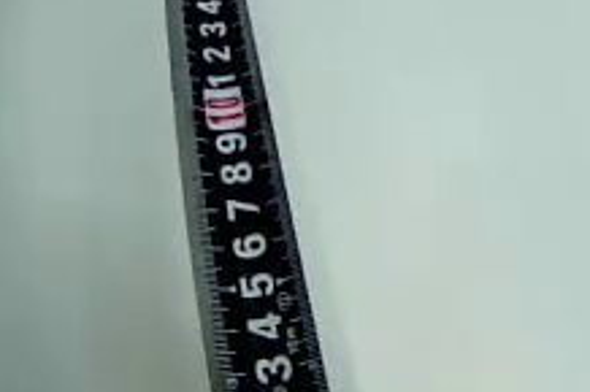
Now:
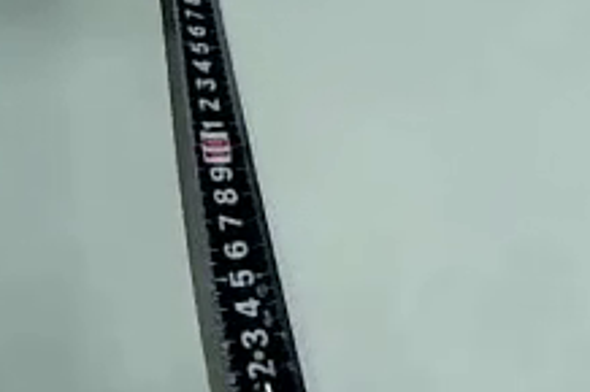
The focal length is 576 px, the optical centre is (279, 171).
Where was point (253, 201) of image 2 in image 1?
[272, 176]
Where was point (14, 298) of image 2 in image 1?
out of view
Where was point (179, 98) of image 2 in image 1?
[178, 49]
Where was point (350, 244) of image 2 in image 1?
[397, 223]
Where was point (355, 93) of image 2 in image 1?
[402, 30]
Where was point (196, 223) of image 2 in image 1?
[197, 201]
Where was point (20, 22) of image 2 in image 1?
out of view
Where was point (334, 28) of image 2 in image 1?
out of view
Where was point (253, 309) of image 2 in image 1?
[265, 315]
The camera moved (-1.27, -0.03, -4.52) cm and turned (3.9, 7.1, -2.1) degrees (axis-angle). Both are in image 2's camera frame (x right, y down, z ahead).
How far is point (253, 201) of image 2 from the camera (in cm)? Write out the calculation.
Same point in image 1: (272, 176)
Lens distortion: small
Without the rotation = (272, 176) rotated by (-3.9, -7.1, 2.1) degrees = (199, 214)
Parallax in x = 199 − 253 = -54 px
Pixels from centre = 199 − 279 = -80 px
Depth = (focal length × move right − pixels from centre × move ahead) ÷ parallax = (576 × (-1.27) − (-80) × (-4.52)) ÷ (-54) = (-731.52 − 361.6) ÷ (-54) = -1093.12 ÷ (-54) = 20.2 cm
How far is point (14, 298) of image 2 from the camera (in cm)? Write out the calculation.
Same point in image 1: out of view, so can't triangulate
Depth by eye ≈ 17.9 cm
